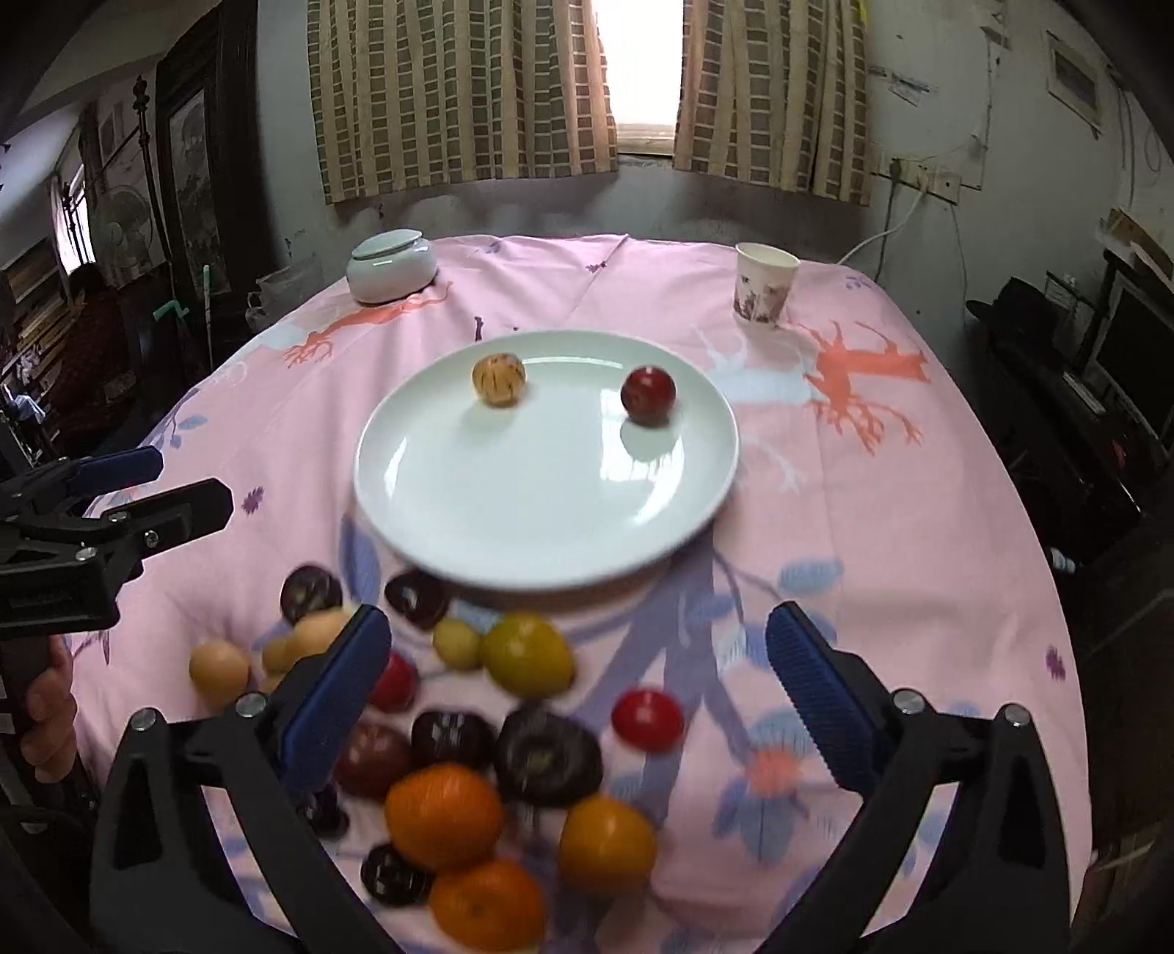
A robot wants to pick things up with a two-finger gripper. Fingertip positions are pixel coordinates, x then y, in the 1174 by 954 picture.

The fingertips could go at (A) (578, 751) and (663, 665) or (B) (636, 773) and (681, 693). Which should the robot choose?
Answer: B

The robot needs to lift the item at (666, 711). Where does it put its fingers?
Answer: [[618, 685], [682, 768]]

